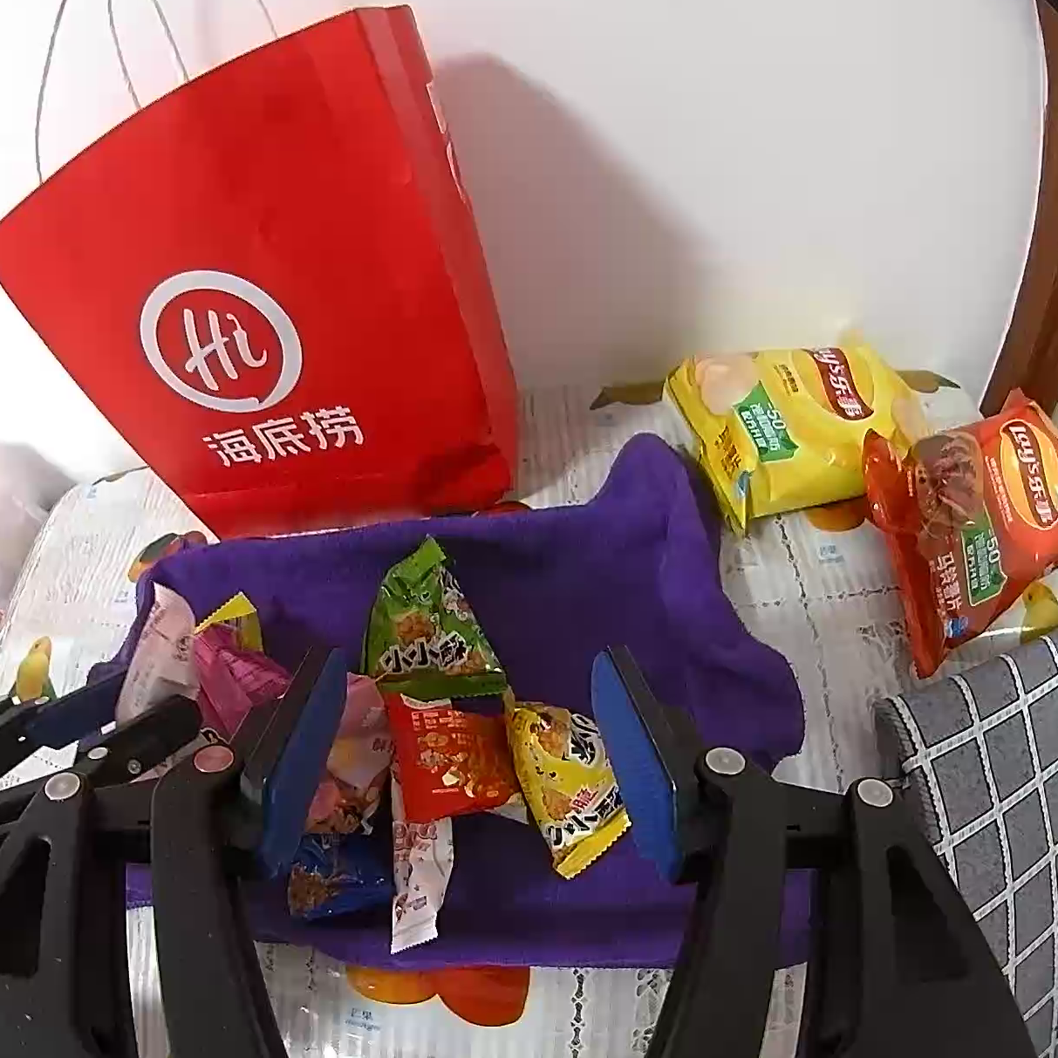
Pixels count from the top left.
The yellow chips bag @ [781, 422] or the green snack packet: which is more compact in the real world?
A) the yellow chips bag
B) the green snack packet
B)
i want the yellow chips bag @ [781, 422] where the green snack packet @ [426, 646] is. how far left/right, up/down and forward/back in camera terms?
A) 7.3 inches left, 4.3 inches up and 0.4 inches back
B) 7.3 inches left, 4.3 inches down and 0.4 inches back
C) 7.3 inches right, 4.3 inches down and 0.4 inches back
D) 7.3 inches right, 4.3 inches up and 0.4 inches back
B)
Which horizontal direction does the cloth @ [625, 568] take toward the green snack packet in this image, right or left?
A) right
B) left
B)
